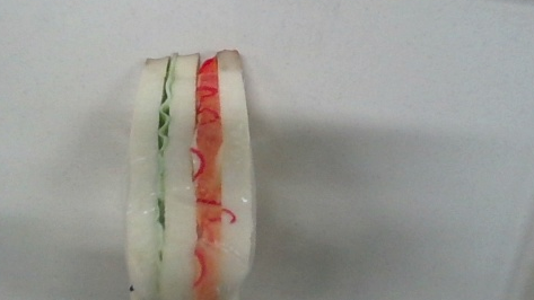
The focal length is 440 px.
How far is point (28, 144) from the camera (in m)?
0.225
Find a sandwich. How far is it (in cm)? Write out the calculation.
Pixel: (187, 230)
Edges: (127, 242), (254, 242)
Apparent size = 254 - 127 = 127 px
Real size ≈ 4.6 cm
Distance = focal length × real size / apparent size = 440 × 4.6 / 127 = 15.9 cm
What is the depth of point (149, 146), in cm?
17.5
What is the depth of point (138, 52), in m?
0.215
